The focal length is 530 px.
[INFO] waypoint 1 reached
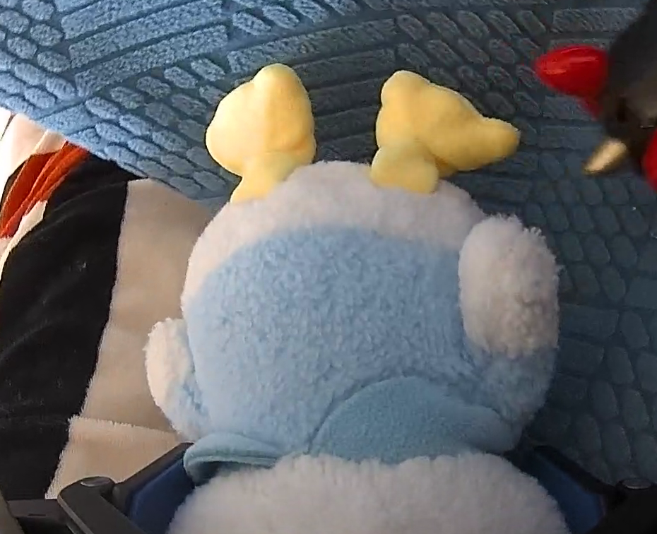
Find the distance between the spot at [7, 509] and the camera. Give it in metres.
0.077 metres, roughly.
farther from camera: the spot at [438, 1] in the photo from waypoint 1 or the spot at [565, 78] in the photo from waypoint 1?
I think the spot at [438, 1] in the photo from waypoint 1.
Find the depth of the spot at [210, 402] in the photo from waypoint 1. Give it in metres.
About 0.120 metres from the camera.
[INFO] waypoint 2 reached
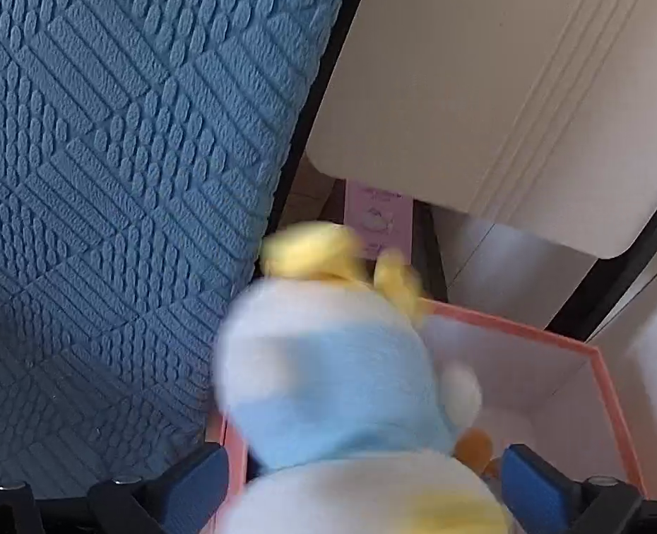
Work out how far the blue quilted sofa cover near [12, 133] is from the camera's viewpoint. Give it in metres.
About 0.220 metres.
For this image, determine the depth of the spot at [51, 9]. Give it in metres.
Close to 0.184 metres.
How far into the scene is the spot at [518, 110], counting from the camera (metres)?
It's about 0.302 metres away.
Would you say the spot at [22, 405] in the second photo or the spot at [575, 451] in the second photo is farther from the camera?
The spot at [575, 451] in the second photo lies farther out.
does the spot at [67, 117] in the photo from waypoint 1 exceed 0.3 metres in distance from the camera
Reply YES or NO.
NO
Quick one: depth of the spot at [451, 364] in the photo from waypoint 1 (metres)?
The spot at [451, 364] in the photo from waypoint 1 sits about 0.110 metres away.
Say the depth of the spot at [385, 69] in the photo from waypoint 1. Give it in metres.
About 0.188 metres.
